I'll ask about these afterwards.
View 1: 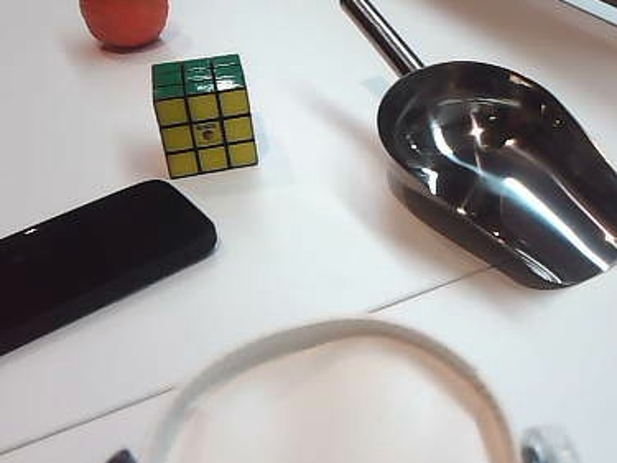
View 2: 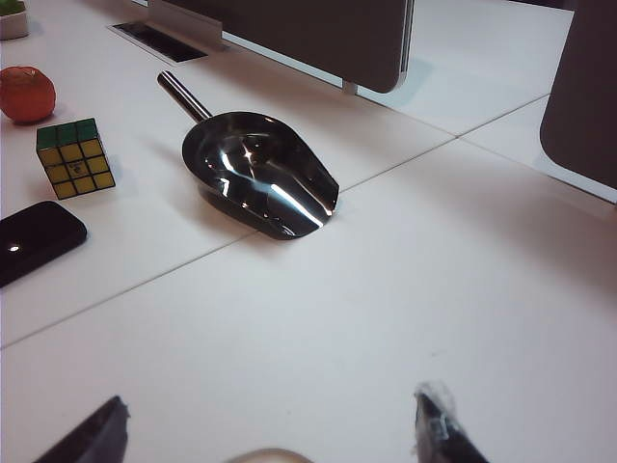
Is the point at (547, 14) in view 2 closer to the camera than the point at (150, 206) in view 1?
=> no
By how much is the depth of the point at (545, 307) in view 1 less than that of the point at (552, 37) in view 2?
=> 48.6 centimeters
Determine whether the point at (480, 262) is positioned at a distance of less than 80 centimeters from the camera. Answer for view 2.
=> yes
